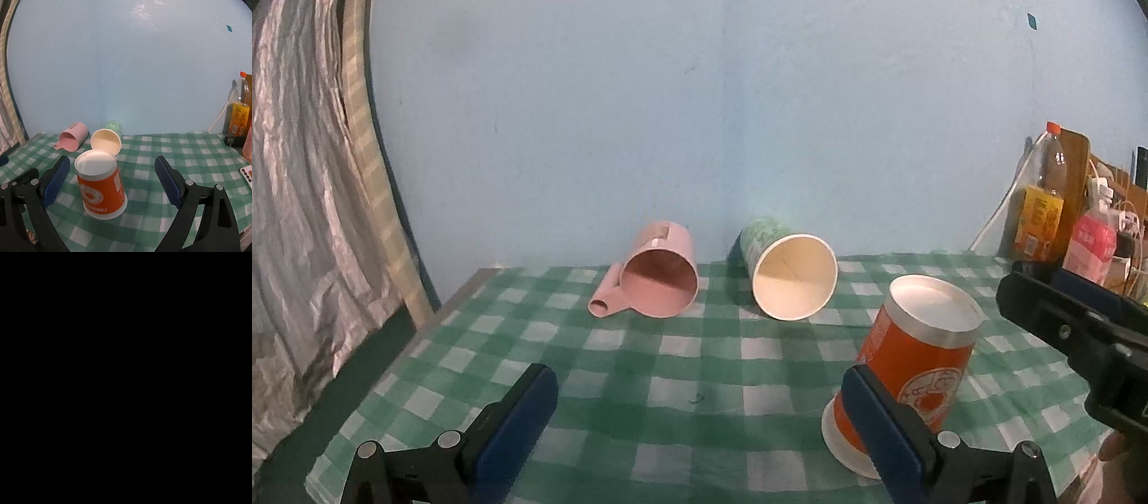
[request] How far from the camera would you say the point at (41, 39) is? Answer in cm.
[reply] 31.2 cm
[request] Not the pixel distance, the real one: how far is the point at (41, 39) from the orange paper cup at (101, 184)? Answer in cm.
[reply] 57.3 cm
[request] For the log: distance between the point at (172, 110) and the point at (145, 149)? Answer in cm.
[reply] 16.6 cm
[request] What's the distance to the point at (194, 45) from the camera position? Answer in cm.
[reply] 28.8 cm
